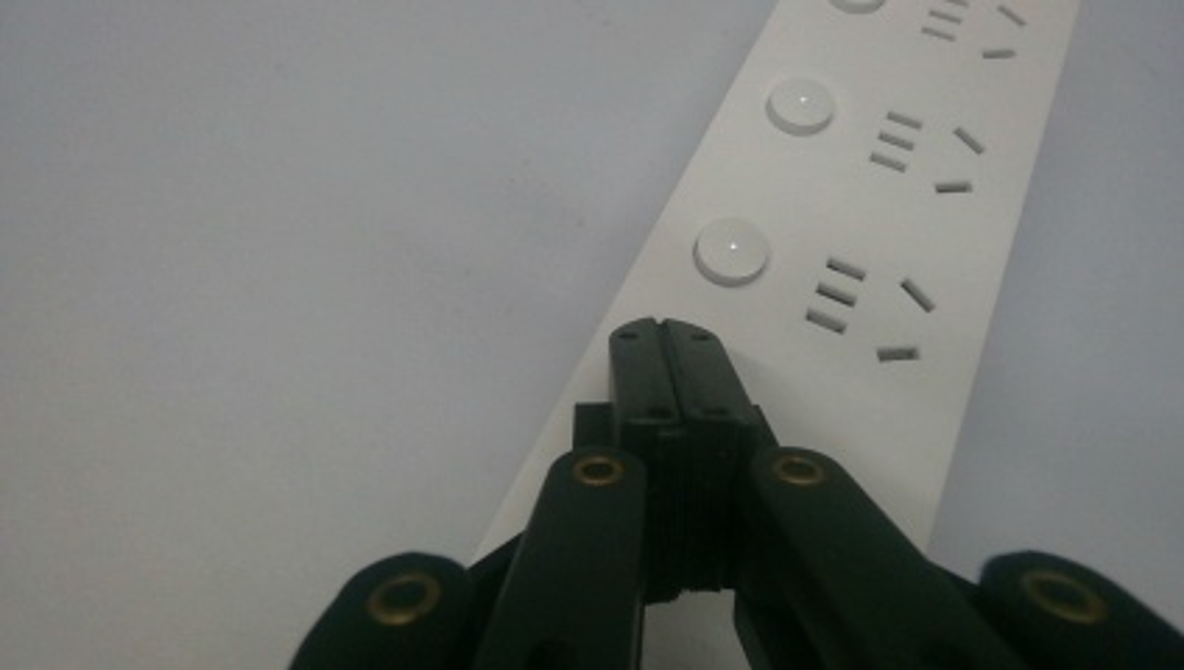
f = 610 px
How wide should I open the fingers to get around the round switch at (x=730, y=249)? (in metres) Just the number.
0.016
